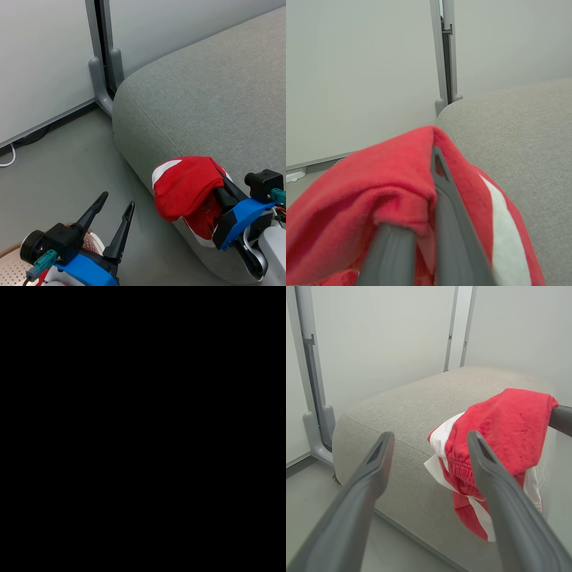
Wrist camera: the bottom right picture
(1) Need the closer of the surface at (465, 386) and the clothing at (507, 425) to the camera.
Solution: the clothing at (507, 425)
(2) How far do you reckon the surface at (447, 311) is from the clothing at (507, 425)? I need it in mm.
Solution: approximately 1335 millimetres
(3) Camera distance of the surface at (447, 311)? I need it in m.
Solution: approximately 1.24 metres
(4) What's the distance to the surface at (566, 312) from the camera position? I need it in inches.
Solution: approximately 38 inches
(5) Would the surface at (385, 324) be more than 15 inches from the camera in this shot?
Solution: yes
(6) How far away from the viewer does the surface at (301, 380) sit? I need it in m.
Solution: approximately 0.65 metres
